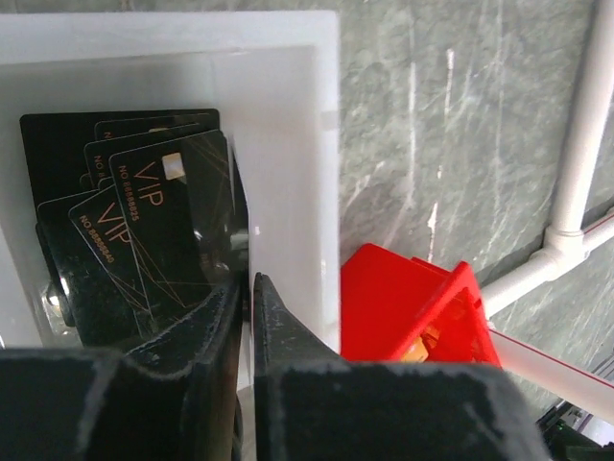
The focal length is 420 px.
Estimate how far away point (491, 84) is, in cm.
32.2
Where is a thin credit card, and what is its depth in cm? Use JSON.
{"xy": [112, 129], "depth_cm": 17.3}
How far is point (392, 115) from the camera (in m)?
0.275
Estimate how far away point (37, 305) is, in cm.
17.9
